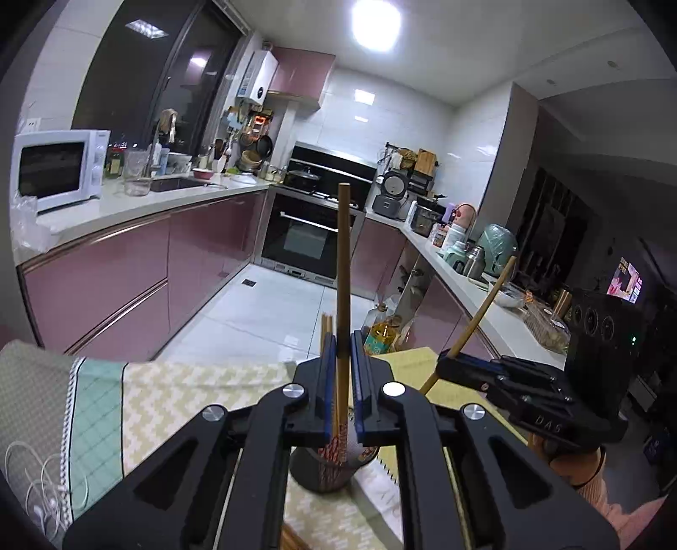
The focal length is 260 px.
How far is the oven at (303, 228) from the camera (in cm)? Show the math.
Actual size ≈ 76.2 cm
Edge pixels: (290, 274), (313, 197)
Size in the image = √((313 − 290)² + (274 − 197)²) = 80 px
Depth = focal length × actual size ÷ size in the image = 260 × 76.2 ÷ 80 = 247.7 cm
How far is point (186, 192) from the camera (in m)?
1.074
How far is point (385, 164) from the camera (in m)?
2.540
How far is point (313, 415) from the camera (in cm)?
7.3
